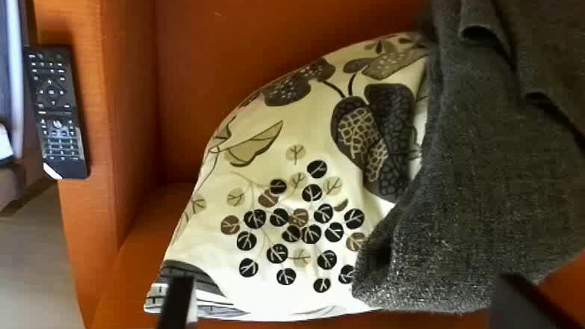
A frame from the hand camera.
Prompt: I'm curious, is the black remote wider than 0.02 meters? (yes/no)
Response: Yes

Prompt: State whether the black remote lies to the right or left of the patterned pillow located at (x=284, y=203) as seen in the image.
Response: Left

Prompt: For reaching the black remote, does the patterned pillow located at (x=284, y=203) go up or down in the picture?
Response: Up

